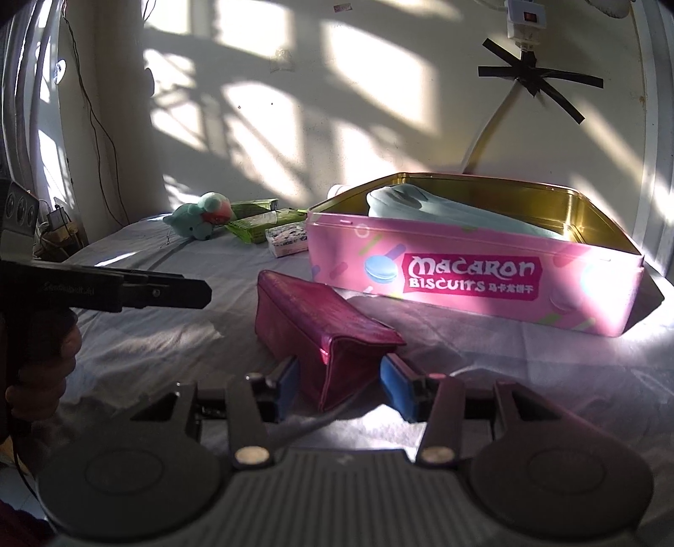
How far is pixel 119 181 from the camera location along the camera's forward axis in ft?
2.342

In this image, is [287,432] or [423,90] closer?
[287,432]

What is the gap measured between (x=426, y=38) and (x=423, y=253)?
0.413 meters

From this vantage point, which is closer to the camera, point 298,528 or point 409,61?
point 298,528

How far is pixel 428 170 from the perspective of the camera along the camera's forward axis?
499 mm

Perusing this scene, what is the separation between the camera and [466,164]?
1.548ft

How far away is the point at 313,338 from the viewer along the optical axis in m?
0.147

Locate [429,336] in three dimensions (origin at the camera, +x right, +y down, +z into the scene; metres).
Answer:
(0.061, 0.034, 0.220)

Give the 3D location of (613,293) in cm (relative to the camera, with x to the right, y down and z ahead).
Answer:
(20.1, 0.2, 17.1)

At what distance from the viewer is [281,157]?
0.565 metres

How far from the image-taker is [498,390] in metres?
0.082

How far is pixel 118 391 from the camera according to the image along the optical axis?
0.189m

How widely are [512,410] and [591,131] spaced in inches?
22.07

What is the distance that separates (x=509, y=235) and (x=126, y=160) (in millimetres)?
938

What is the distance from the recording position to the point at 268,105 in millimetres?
514

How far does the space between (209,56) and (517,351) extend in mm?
730

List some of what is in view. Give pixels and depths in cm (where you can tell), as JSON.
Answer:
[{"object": "tissue pack", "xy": [289, 240], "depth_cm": 36.8}, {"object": "teal plush toy", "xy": [202, 214], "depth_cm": 45.4}, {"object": "light blue cloth", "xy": [455, 214]}, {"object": "red pouch", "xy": [319, 328], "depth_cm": 14.4}]

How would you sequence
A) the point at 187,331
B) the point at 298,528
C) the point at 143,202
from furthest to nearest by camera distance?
the point at 143,202
the point at 187,331
the point at 298,528
